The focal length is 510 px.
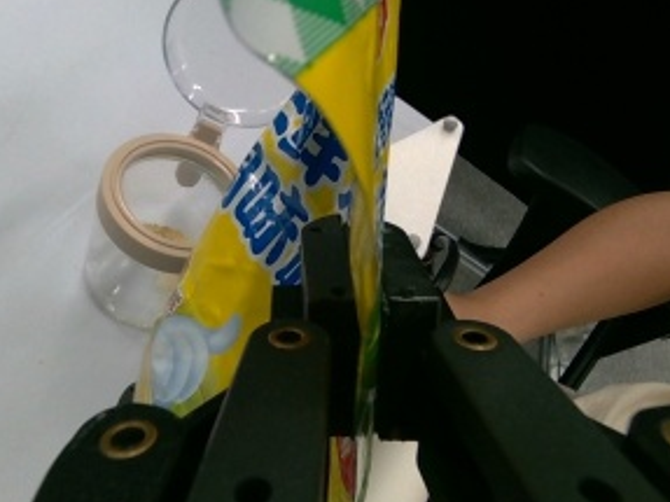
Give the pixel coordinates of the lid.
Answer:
[213,66]

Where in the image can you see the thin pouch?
(318, 171)

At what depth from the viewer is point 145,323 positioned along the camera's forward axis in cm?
30.7

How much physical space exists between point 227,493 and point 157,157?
252 millimetres

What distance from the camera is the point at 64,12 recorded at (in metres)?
0.405

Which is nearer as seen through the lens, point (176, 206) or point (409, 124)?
point (176, 206)

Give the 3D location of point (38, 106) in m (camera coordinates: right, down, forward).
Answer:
(-0.213, -0.104, 0.348)

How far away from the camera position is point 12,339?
266 mm

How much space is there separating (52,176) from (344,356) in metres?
0.317

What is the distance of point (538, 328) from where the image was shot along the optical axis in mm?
345

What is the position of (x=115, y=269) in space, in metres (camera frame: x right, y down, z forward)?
(-0.137, 0.012, 0.307)

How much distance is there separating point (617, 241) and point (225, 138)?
0.301 m

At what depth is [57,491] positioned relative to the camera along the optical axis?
0.163 ft

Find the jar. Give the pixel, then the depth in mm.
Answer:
(155, 206), 337 mm

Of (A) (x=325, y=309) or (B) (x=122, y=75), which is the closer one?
(A) (x=325, y=309)

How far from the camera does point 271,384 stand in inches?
2.59

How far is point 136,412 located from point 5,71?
390 mm

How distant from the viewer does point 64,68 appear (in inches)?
14.83

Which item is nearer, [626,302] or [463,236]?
[626,302]

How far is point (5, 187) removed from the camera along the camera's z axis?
0.307 meters
